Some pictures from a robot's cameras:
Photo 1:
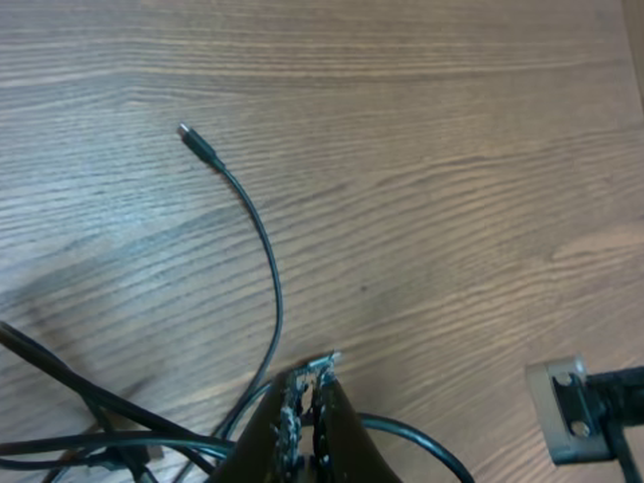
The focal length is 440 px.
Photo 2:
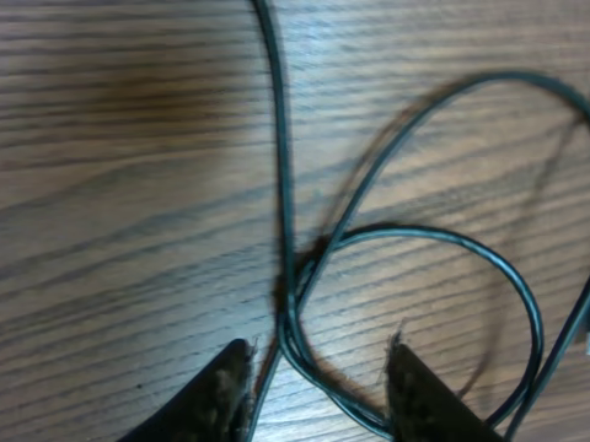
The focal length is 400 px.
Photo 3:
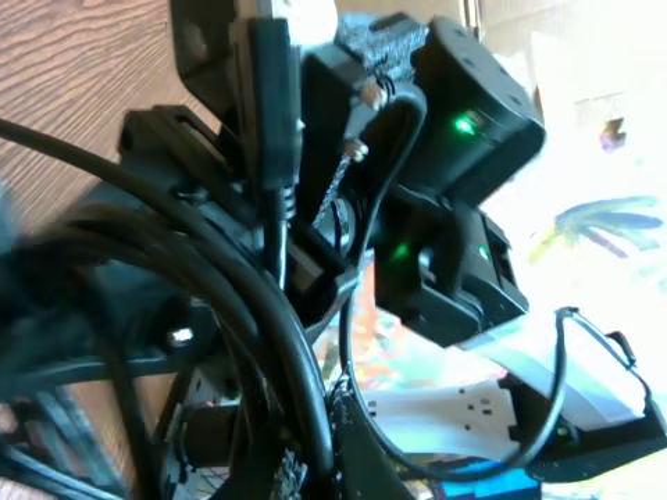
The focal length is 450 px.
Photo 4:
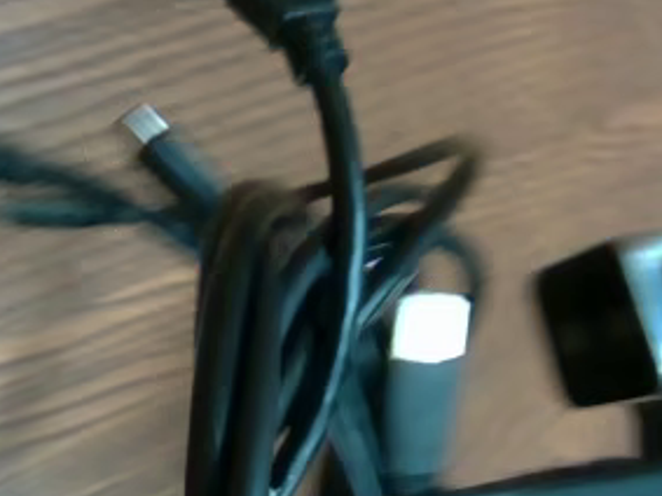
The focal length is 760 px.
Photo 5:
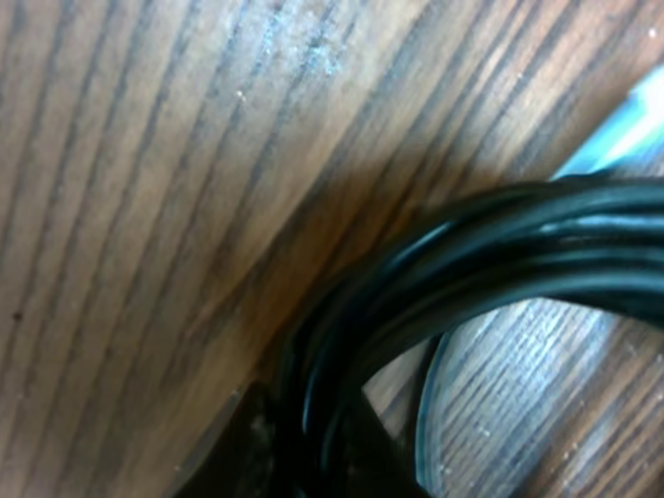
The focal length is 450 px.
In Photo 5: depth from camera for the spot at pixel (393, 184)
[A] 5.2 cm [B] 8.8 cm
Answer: B
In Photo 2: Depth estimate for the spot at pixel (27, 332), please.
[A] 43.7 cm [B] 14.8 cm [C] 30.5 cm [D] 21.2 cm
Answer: B
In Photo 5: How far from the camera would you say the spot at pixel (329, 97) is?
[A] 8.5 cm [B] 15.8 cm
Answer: A
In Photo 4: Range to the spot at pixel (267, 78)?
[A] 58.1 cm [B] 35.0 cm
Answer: B
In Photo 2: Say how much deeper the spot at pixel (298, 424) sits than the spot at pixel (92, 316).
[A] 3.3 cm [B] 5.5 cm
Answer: A
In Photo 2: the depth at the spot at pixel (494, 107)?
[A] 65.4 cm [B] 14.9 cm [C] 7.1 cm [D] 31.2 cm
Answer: B
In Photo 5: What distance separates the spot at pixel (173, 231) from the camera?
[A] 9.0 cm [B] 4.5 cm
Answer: A
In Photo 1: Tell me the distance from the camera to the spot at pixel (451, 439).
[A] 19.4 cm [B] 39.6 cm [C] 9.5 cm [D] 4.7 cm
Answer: B
